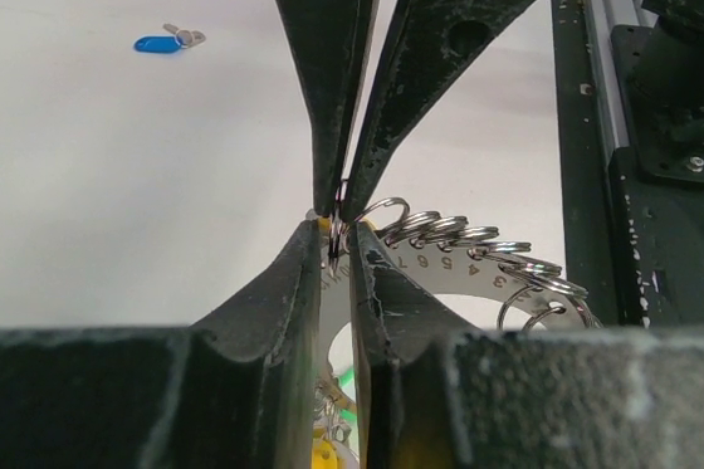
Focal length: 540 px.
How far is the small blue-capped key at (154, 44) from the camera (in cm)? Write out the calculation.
Actual size ≈ 4.5 cm
Edges: (135, 44), (182, 44)
Size in pixels = 182 - 135 = 47 px
Distance from the camera = focal length * actual size / size in pixels = 540 * 4.5 / 47 = 51.7 cm
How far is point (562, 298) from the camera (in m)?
0.146
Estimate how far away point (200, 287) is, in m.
0.324
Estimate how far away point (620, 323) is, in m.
0.313
